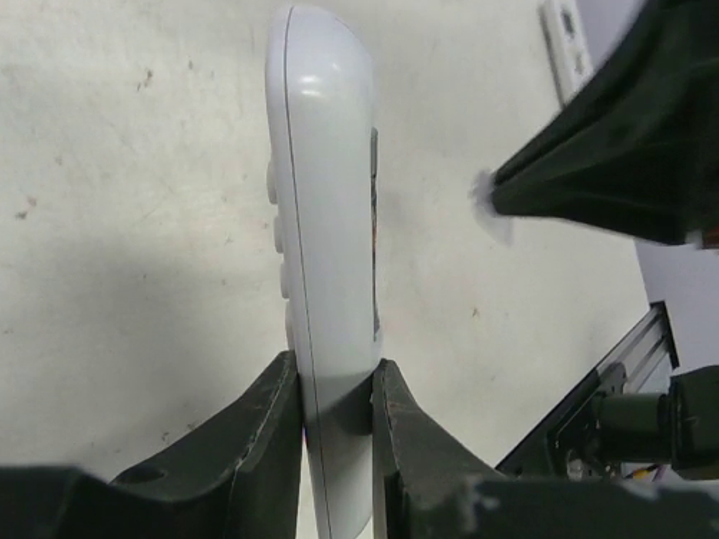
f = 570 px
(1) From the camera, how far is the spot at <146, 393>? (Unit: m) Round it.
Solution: It's about 0.21 meters away.
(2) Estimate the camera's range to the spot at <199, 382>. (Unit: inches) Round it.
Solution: I'd say 9 inches.
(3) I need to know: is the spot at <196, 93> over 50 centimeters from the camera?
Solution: No.
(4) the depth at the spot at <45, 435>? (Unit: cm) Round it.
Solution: Somewhere near 19 centimeters.
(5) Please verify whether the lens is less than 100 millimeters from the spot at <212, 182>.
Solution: No.
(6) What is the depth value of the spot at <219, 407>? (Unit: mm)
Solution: Somewhere near 237 millimeters.
